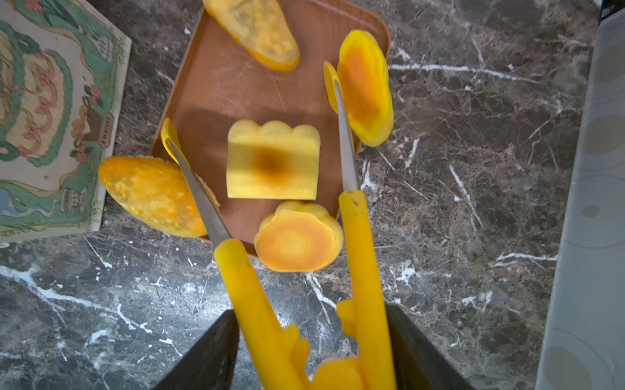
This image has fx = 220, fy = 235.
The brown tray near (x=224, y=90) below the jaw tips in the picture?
No.
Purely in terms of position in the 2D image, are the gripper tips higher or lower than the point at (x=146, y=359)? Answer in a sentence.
In the 2D image, the gripper tips appear higher than the point at (x=146, y=359).
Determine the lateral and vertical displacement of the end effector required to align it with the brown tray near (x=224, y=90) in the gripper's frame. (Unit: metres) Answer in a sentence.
To line the gripper up with the brown tray near (x=224, y=90) in its own frame, it should move 0.106 metres left and 0.075 metres up.
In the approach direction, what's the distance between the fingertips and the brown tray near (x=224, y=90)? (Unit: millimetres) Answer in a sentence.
Along the gripper's pointing direction, the brown tray near (x=224, y=90) lies ahead of the fingertips by 221 millimetres.
